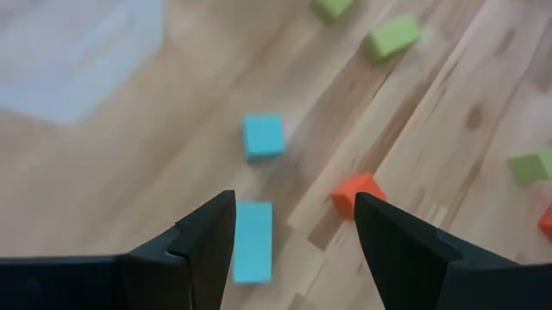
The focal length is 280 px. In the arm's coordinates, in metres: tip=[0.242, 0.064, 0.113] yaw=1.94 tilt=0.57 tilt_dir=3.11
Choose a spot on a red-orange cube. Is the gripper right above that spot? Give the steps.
Red-orange cube: at (347, 201)
Where the gripper would land: (256, 206)
Offset right in the image: about 0.072 m
Offset up in the image: about 0.004 m
Image right, in the arm's axes = (cos(yaw), sin(yaw)) = (cos(1.94), sin(1.94)) = (-0.361, 0.933)
Image up, in the arm's axes = (-sin(yaw), cos(yaw)) = (-0.933, -0.361)
Move = offset right * image right + offset up * image up = 0.072 * (-0.361, 0.933) + 0.004 * (-0.933, -0.361) = (-0.030, 0.066) m
Goal = tip + move = (0.242, 0.064) + (-0.030, 0.066) = (0.212, 0.130) m
Distance to move = sqrt((-0.030)^2 + 0.066^2) = 0.072 m
Lined up (within 0.02 m)? 0.072 >= 0.02, so no
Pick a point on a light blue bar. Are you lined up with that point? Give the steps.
Light blue bar: at (251, 241)
Where the gripper would land: (256, 206)
Offset right in the image: about -0.004 m
Offset up in the image: about -0.026 m
Image right, in the arm's axes = (cos(yaw), sin(yaw)) = (cos(1.94), sin(1.94)) = (-0.361, 0.933)
Image up, in the arm's axes = (-sin(yaw), cos(yaw)) = (-0.933, -0.361)
Move = offset right * image right + offset up * image up = -0.004 * (-0.361, 0.933) + (-0.026) * (-0.933, -0.361) = (0.026, 0.006) m
Goal = tip + move = (0.242, 0.064) + (0.026, 0.006) = (0.268, 0.070) m
Distance to move = sqrt(0.026^2 + 0.006^2) = 0.027 m
Lined up (within 0.02 m)? 0.027 >= 0.02, so no
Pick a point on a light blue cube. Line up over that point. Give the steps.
Light blue cube: at (262, 136)
Where the gripper would land: (256, 206)
Offset right in the image: about 0.002 m
Offset up in the image: about 0.053 m
Image right, in the arm's axes = (cos(yaw), sin(yaw)) = (cos(1.94), sin(1.94)) = (-0.361, 0.933)
Image up, in the arm's axes = (-sin(yaw), cos(yaw)) = (-0.933, -0.361)
Move = offset right * image right + offset up * image up = 0.002 * (-0.361, 0.933) + 0.053 * (-0.933, -0.361) = (-0.050, -0.017) m
Goal = tip + move = (0.242, 0.064) + (-0.050, -0.017) = (0.192, 0.047) m
Distance to move = sqrt((-0.050)^2 + (-0.017)^2) = 0.053 m
Already lined up (within 0.02 m)? 0.053 >= 0.02, so no
